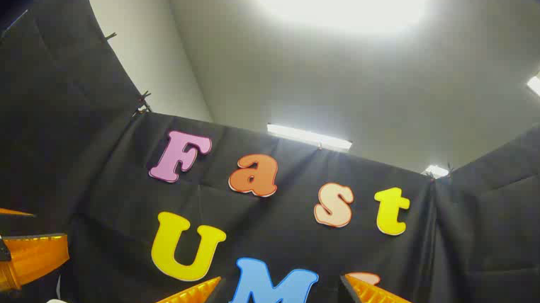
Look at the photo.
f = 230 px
farther from camera (the point at (179, 215) vs the point at (338, 103)):
point at (338, 103)
farther from camera (the point at (334, 283) vs the point at (310, 208)):
point at (310, 208)
farther from camera (the point at (339, 172) vs the point at (171, 243)):
point at (339, 172)
